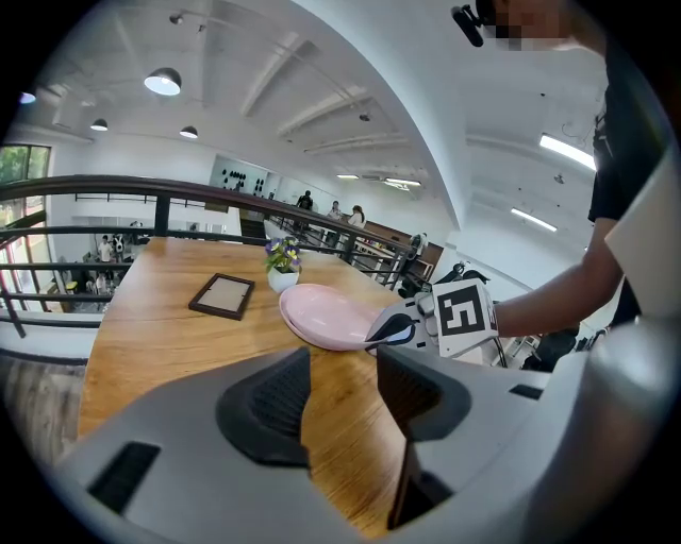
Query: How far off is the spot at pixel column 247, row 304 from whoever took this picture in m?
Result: Roughly 0.339 m
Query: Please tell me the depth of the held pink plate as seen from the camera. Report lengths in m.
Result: Roughly 0.407 m
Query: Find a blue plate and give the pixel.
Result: Not in the image
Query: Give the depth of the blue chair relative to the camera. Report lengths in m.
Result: Not in this picture
